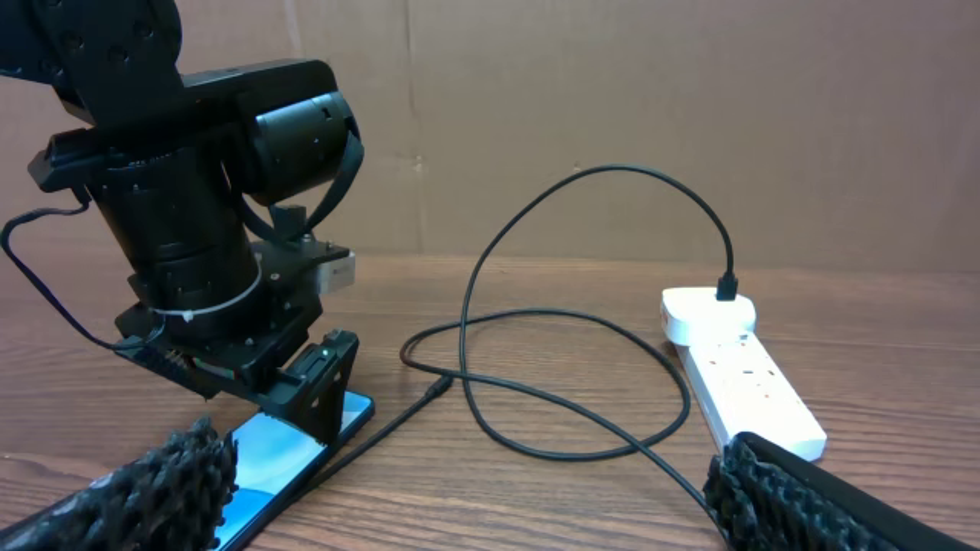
Could you work out how far sideways the hand has to go to line up with the phone? In inches, please. No need to be exact. Answer in a sentence. Answer: It comes to 5 inches left.
distance from camera to the phone? In inches, please. No need to be exact. Answer in a sentence. Answer: That's 13 inches.
To aim the TCP right at the phone, is that up or down in the image? Tell me briefly. Answer: Down, toward the phone.
